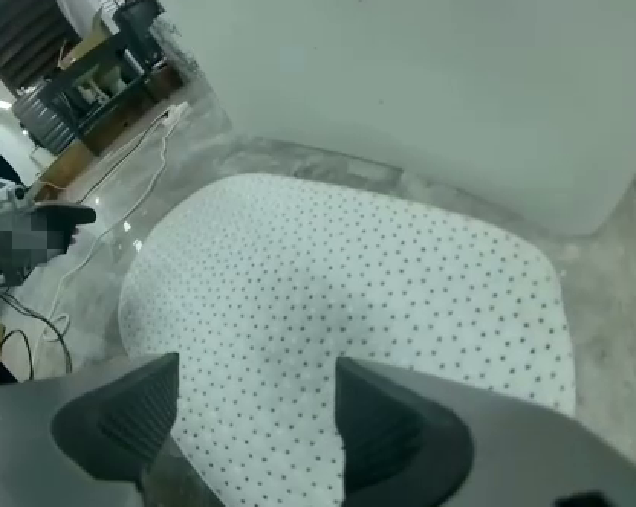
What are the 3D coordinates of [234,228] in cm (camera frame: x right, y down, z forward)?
(-13.0, -4.0, 34.4)

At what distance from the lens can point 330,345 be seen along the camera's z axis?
0.740 ft

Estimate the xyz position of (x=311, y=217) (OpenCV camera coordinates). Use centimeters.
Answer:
(-0.9, -5.0, 32.1)

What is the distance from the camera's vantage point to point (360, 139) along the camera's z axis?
0.34 m

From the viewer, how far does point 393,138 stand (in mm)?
295

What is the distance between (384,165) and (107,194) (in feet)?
3.38

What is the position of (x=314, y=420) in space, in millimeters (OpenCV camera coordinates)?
(3, 153, 190)

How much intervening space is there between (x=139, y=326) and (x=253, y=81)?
479 mm

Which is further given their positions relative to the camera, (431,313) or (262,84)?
(262,84)

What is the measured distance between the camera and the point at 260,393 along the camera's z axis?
21.0 cm

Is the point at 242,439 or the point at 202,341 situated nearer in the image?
the point at 242,439

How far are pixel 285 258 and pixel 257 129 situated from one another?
367mm

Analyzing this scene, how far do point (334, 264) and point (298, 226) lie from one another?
0.08 m

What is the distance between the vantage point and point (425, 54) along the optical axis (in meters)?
0.18

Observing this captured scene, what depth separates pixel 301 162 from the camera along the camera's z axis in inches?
15.97

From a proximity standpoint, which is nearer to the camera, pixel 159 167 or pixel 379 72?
pixel 379 72

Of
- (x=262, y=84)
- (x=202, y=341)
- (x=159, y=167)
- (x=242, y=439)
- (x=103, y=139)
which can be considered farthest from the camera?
(x=103, y=139)

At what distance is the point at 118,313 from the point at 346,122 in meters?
0.51

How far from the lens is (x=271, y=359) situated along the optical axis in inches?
8.94

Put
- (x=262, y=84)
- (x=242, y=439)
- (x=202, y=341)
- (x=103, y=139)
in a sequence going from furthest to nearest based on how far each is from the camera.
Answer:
(x=103, y=139)
(x=262, y=84)
(x=202, y=341)
(x=242, y=439)

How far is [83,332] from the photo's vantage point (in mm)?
315

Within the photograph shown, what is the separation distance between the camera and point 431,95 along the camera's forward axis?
21.4cm

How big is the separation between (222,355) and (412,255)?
0.788ft
